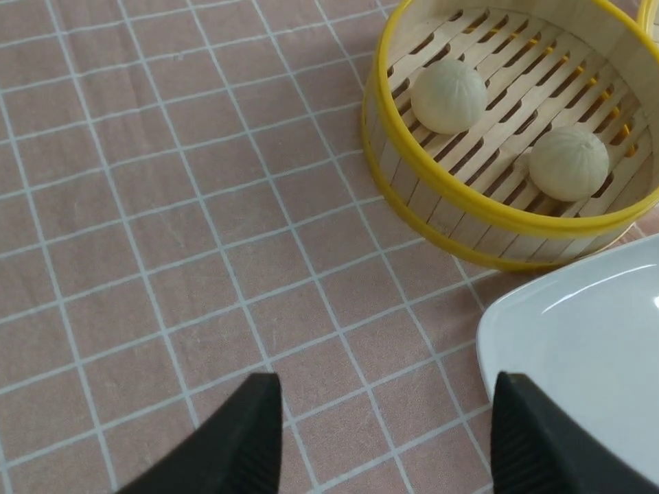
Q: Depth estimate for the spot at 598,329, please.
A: Roughly 39.5 cm.
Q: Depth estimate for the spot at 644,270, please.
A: Roughly 42.0 cm.
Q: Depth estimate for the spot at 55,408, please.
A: Roughly 33.2 cm.
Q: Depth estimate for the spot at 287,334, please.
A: Roughly 36.8 cm.
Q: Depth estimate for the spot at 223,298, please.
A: Roughly 37.3 cm.
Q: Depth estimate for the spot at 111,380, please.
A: Roughly 34.3 cm.
